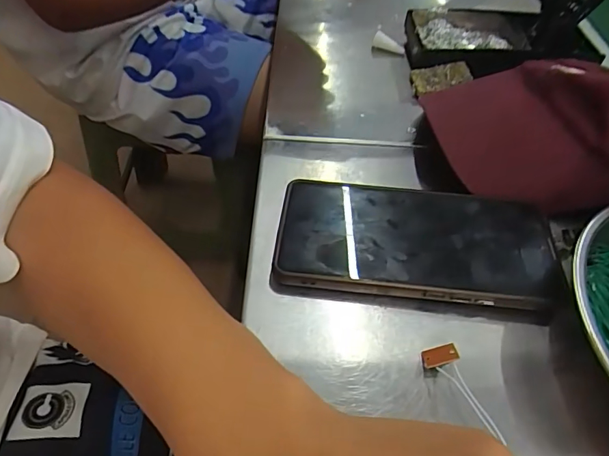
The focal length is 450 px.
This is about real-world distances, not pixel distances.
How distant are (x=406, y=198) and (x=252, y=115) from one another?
441 millimetres

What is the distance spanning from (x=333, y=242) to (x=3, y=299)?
29.0cm

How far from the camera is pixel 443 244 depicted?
264 mm

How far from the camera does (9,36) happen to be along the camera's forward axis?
0.654 meters

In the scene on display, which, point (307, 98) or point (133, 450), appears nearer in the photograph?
point (133, 450)

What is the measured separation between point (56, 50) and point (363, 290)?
0.621 m

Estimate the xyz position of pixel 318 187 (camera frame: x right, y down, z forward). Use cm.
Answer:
(0.9, -2.6, 29.3)

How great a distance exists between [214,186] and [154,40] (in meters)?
0.788

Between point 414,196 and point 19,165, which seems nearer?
point 19,165

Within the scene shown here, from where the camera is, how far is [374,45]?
17.10 inches

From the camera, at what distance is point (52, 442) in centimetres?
30.2

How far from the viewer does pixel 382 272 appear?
0.832 feet

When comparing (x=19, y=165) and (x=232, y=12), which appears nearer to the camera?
(x=19, y=165)

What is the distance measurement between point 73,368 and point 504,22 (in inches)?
19.31

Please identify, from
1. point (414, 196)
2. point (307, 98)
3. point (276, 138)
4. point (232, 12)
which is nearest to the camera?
point (414, 196)

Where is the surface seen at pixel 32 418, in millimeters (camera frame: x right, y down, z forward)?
(-182, 128, 301)

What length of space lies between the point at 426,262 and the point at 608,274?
103 mm

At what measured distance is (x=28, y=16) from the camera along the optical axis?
23.79 inches

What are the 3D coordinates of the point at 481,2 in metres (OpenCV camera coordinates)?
(0.168, -0.214, 0.426)

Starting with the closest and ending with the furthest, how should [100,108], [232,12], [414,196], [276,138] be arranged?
[414,196]
[276,138]
[100,108]
[232,12]

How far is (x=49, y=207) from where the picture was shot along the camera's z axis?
25.9 centimetres

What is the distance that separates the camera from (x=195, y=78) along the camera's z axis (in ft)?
2.238

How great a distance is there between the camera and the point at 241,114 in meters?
0.690
